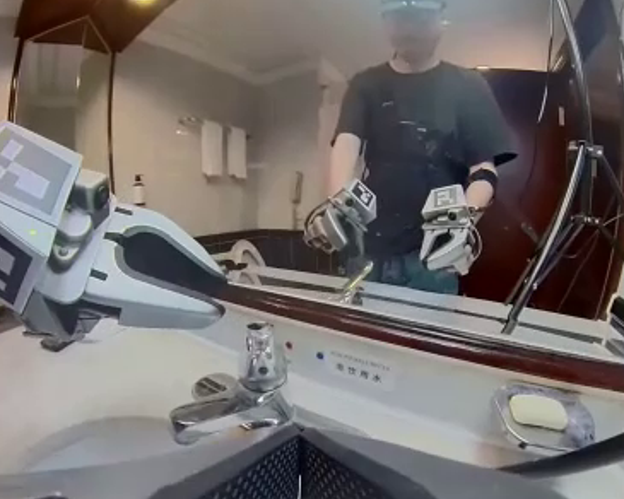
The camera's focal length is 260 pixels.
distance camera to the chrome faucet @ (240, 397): 23.2 centimeters
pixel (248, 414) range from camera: 21.7 centimeters
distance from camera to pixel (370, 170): 85.8 centimeters
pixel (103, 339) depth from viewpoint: 45.0 centimeters
